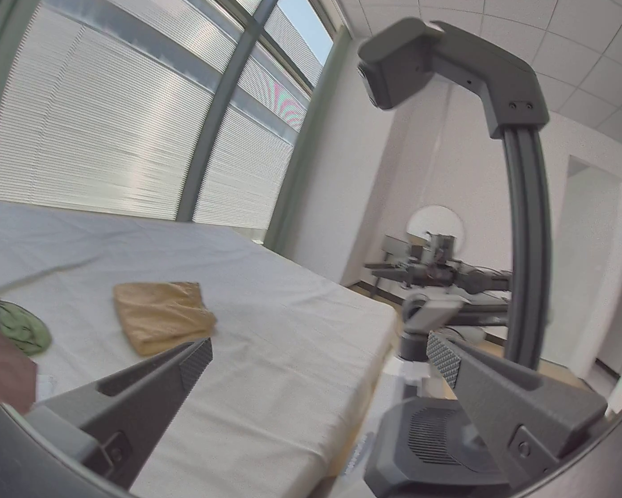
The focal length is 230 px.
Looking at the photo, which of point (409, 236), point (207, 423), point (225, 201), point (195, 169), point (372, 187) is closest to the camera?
point (207, 423)

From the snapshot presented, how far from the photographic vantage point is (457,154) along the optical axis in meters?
2.382

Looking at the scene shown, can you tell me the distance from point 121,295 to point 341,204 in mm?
2024

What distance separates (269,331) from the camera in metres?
0.704

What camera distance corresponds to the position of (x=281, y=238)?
2.478 metres

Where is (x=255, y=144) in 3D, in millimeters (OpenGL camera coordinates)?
(-508, 931, -1926)

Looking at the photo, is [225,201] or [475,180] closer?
[225,201]

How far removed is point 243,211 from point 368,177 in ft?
4.119

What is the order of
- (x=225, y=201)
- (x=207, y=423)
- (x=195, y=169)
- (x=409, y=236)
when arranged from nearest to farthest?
(x=207, y=423)
(x=195, y=169)
(x=225, y=201)
(x=409, y=236)

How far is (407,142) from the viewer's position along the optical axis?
2.596 metres

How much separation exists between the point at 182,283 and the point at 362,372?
0.602 metres

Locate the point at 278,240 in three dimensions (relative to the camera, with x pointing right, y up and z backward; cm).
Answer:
(-34.6, 8.5, -246.3)

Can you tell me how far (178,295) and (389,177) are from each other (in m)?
2.533

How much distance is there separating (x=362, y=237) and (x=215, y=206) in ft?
4.986

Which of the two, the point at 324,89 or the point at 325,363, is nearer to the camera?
the point at 325,363

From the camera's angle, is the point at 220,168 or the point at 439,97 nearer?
the point at 220,168

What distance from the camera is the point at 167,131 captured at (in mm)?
1274

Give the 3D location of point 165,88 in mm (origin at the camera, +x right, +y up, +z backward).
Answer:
(-947, 998, -1114)

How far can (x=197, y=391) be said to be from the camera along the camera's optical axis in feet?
1.325

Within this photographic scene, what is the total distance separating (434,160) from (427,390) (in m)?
2.804

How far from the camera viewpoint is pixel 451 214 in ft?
8.078

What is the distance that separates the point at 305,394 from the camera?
503 millimetres

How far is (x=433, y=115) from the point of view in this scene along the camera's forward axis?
2.442 m
